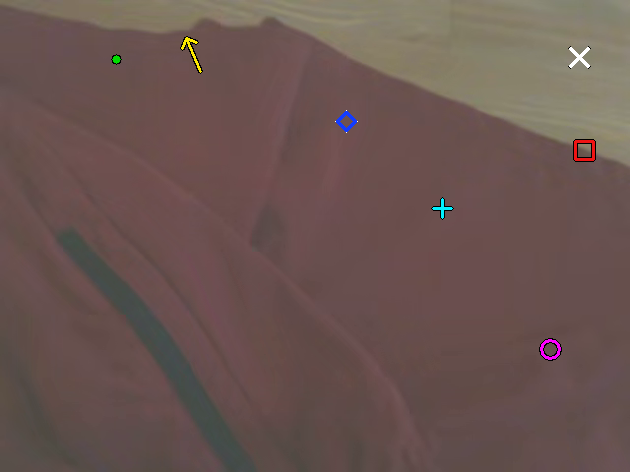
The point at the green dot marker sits 34.1 centimetres from the camera.
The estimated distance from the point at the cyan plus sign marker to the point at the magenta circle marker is 8.7 centimetres.
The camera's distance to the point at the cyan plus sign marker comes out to 31.8 centimetres.
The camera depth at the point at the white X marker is 37.7 centimetres.
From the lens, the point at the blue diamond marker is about 33.6 centimetres away.
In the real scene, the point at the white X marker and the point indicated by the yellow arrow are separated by 23.8 centimetres, point to point.
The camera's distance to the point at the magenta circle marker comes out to 29.1 centimetres.
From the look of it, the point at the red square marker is 34.6 centimetres from the camera.
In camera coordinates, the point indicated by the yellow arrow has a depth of 35.1 centimetres.
